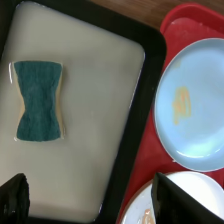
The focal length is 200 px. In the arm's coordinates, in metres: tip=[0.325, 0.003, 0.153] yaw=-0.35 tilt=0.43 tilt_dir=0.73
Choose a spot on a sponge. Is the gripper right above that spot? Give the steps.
Sponge: pixel (38, 101)
Going straight down, the gripper lands at: (62, 130)
Offset right in the image ≈ -0.027 m
Offset up in the image ≈ 0.035 m
Image right, in the arm's axes = (cos(yaw), sin(yaw)) = (cos(-0.35), sin(-0.35)) = (0.939, -0.343)
Image up, in the arm's axes = (-sin(yaw), cos(yaw)) = (0.343, 0.939)
Move = offset right · image right + offset up · image up = -0.027 · (0.939, -0.343) + 0.035 · (0.343, 0.939) = (-0.013, 0.042) m
New position = tip + move = (0.325, 0.003) + (-0.013, 0.042) = (0.312, 0.045) m
Length of the move = √((-0.013)² + 0.042²) = 0.044 m
Lined up (within 0.02 m)? 0.044 ≥ 0.02, so no
